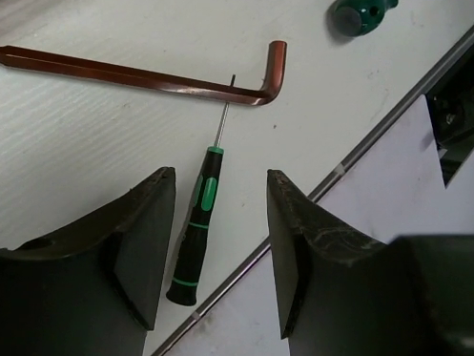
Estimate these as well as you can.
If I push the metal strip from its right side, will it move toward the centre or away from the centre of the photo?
Toward the centre.
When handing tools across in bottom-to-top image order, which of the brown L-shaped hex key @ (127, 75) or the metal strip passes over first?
The metal strip.
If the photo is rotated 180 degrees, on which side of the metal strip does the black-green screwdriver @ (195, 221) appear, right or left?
Right.
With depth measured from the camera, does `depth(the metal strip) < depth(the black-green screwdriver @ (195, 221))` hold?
No.
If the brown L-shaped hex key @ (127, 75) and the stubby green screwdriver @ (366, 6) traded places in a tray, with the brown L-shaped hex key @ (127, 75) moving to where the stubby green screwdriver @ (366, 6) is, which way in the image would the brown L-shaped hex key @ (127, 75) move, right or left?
Right.
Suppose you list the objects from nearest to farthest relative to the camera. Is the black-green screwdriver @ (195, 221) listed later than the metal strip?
No.
